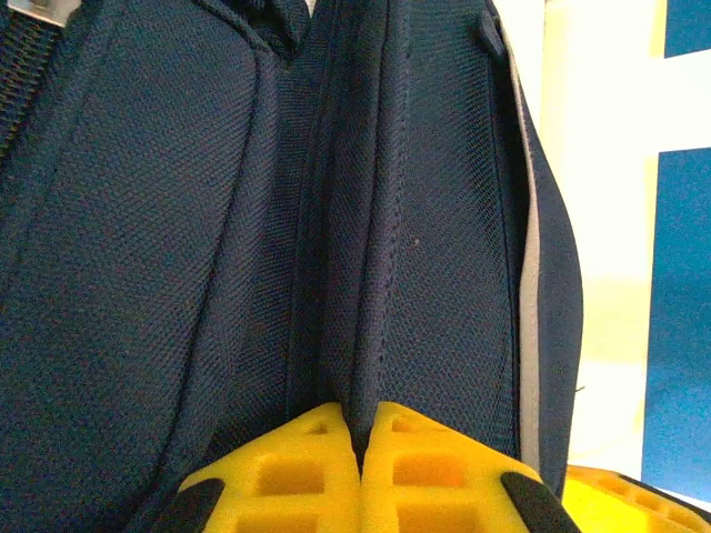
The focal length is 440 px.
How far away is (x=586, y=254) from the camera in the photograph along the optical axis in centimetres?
58.5

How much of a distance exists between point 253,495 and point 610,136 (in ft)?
2.088

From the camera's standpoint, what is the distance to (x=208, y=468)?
6.8cm

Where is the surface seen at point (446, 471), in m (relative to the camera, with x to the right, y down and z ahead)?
(0.015, 0.034, 0.071)

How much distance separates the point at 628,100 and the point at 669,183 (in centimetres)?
11.7

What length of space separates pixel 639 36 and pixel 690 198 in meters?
0.210

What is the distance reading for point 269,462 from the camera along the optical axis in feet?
0.229

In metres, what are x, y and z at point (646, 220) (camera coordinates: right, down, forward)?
(0.362, -0.057, 0.541)

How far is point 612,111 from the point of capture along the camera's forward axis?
556 millimetres

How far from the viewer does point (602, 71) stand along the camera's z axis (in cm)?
56.0

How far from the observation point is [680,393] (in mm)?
530

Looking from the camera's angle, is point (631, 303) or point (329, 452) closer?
point (329, 452)

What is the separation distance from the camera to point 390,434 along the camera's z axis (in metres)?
0.076

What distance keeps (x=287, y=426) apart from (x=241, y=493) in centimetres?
2.0

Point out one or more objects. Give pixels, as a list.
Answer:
- student bag (144, 278)

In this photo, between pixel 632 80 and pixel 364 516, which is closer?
pixel 364 516

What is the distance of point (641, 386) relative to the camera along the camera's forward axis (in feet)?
1.821
